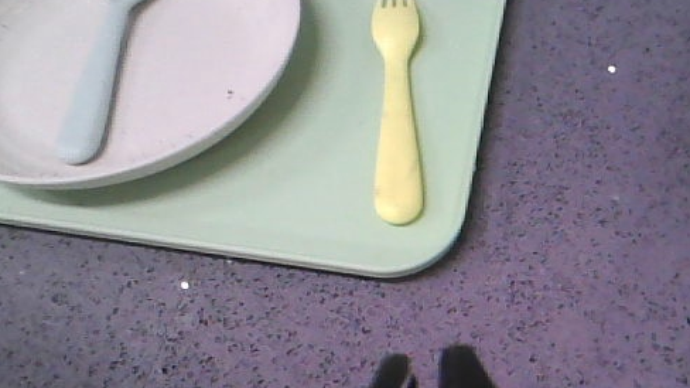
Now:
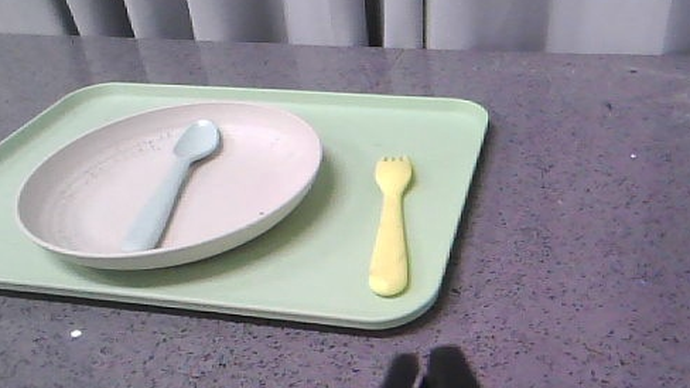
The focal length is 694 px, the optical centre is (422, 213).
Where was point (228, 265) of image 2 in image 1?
[195, 172]
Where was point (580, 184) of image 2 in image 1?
[637, 40]
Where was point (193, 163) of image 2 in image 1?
[132, 9]
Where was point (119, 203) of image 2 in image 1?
[46, 72]
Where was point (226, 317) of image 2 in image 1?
[202, 254]
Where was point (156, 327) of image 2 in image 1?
[116, 265]
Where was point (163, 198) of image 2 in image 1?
[100, 71]
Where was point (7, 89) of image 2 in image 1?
out of view
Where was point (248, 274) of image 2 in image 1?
[222, 185]
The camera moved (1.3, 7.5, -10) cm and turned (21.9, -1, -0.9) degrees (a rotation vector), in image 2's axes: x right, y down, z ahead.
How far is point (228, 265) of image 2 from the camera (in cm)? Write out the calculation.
Match in image 1: (195, 172)
Lens distortion: small
Corrected for the turn = (195, 172) rotated by (-21.9, 1, 0.9) degrees = (196, 441)
Parallax in y = 441 − 265 = 176 px
Pixels from centre = 441 − 213 = 228 px
Depth = (focal length × move down − pixels from centre × move ahead) ÷ parallax = (694 × 7.5 − 228 × (-10)) ÷ 176 = (5205 − (-2280)) ÷ 176 = 7485 ÷ 176 = 42.5 cm
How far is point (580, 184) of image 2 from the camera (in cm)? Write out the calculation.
Match in image 1: (637, 40)
Lens distortion: small
Corrected for the turn = (637, 40) rotated by (-21.9, 1, 0.9) degrees = (647, 313)
Parallax in y = 313 − 184 = 129 px
Pixels from centre = 313 − 213 = 100 px
Depth = (focal length × move down − pixels from centre × move ahead) ÷ parallax = (694 × 7.5 − 100 × (-10)) ÷ 129 = (5205 − (-1000)) ÷ 129 = 6205 ÷ 129 = 48.1 cm
